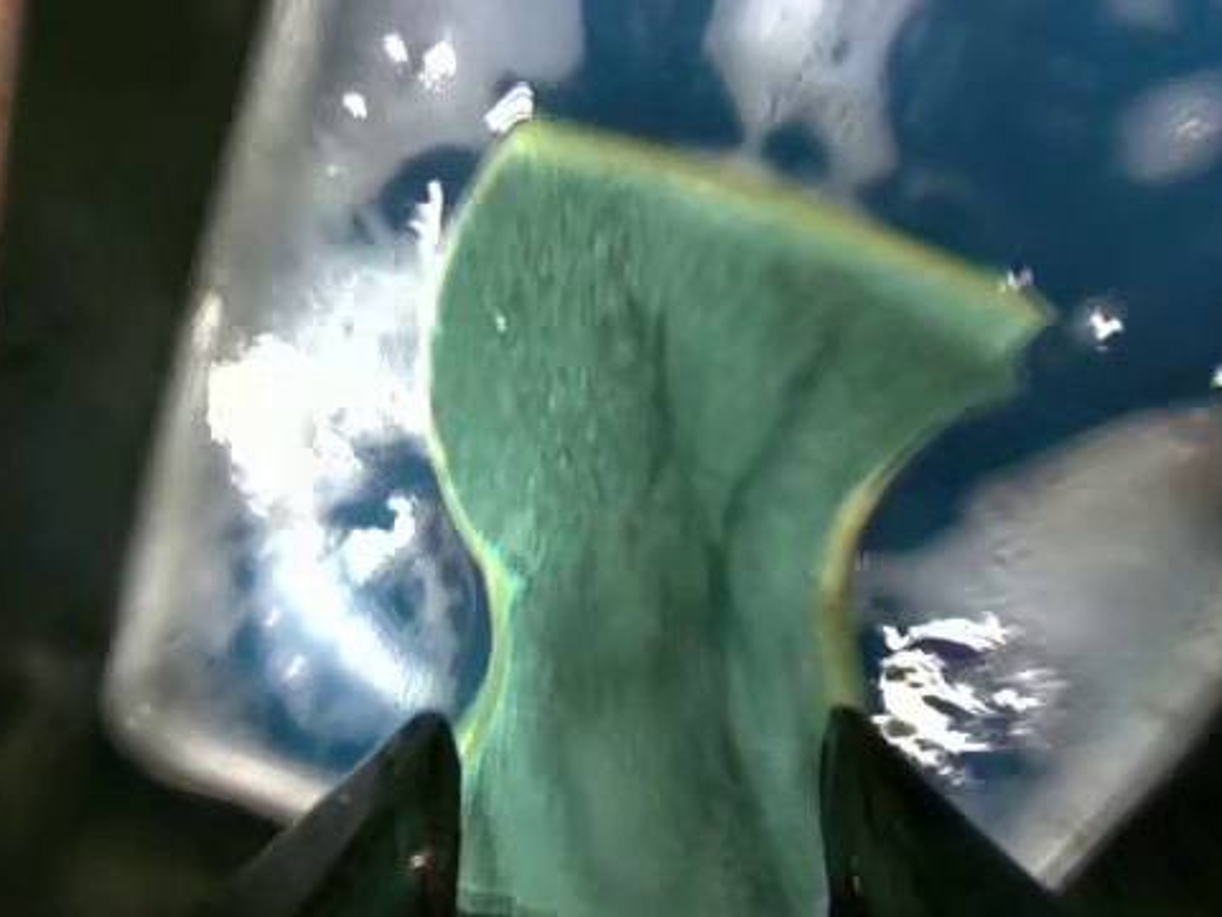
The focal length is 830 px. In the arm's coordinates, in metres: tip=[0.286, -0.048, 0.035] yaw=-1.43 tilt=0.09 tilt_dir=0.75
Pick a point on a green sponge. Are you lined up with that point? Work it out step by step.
Green sponge: at (665, 459)
Going straight down, the gripper lands at: (643, 629)
Gap right in the picture ~ 0.002 m
Gap up in the picture ~ 0.023 m
Picture right, in the arm's axes = (cos(yaw), sin(yaw)) = (cos(-1.43), sin(-1.43)) = (0.140, -0.990)
Picture up, in the arm's axes = (-sin(yaw), cos(yaw)) = (0.990, 0.140)
Move = gap right * picture right + gap up * picture up = 0.002 * (0.140, -0.990) + 0.023 * (0.990, 0.140) = (0.023, 0.001) m
Goal = tip + move = (0.286, -0.048) + (0.023, 0.001) = (0.309, -0.047) m
Length of the move = sqrt(0.023**2 + 0.001**2) = 0.023 m
Lined up (within 0.02 m)? 0.023 >= 0.02, so no
